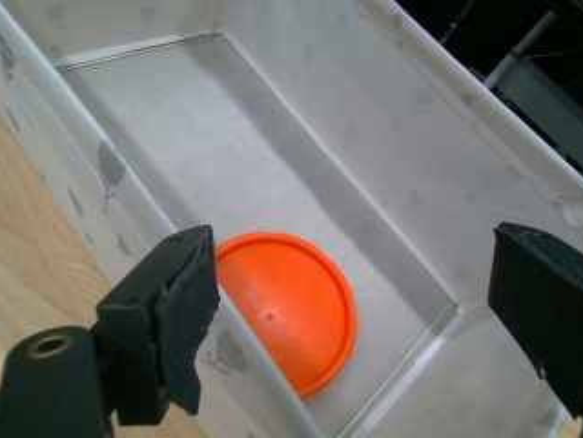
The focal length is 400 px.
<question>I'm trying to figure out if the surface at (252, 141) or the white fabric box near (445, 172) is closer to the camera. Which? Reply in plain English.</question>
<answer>The white fabric box near (445, 172) is in front.</answer>
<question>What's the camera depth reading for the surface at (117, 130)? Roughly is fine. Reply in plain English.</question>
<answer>Roughly 0.41 meters from the viewpoint.</answer>
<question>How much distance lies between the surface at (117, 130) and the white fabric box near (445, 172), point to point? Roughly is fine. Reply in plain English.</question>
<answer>Best guess: 0.32 meters.</answer>
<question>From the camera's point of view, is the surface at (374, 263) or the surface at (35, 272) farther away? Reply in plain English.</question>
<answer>The surface at (374, 263) is further away.</answer>
